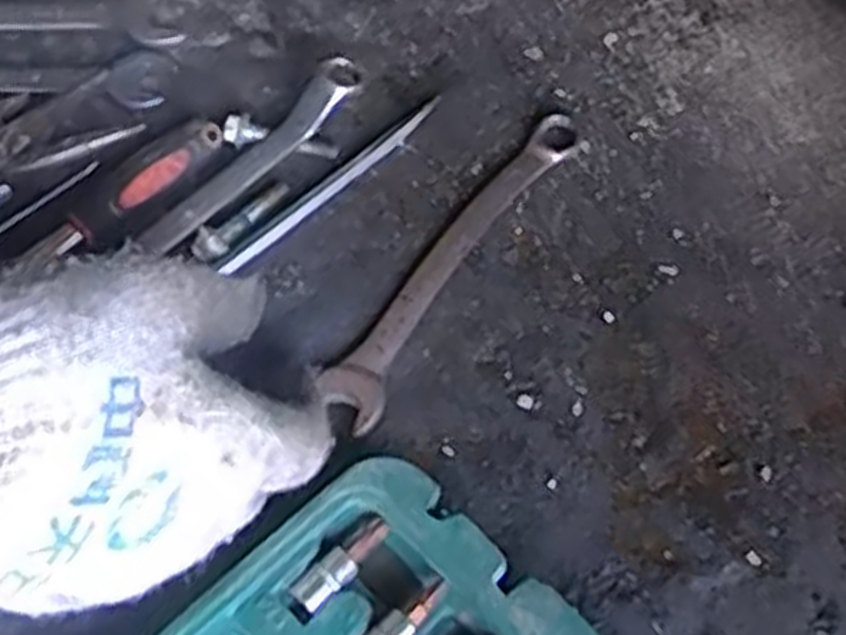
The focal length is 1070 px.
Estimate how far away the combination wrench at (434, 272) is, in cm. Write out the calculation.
Edges: (571, 122), (326, 405)
Actual span across the view ≈ 14.2 cm
Apparent span = √((571 − 326)² + (405 − 122)²) = 374 px
Depth = focal length × actual span / apparent span = 1070 × 14.2 / 374 = 40.6 cm
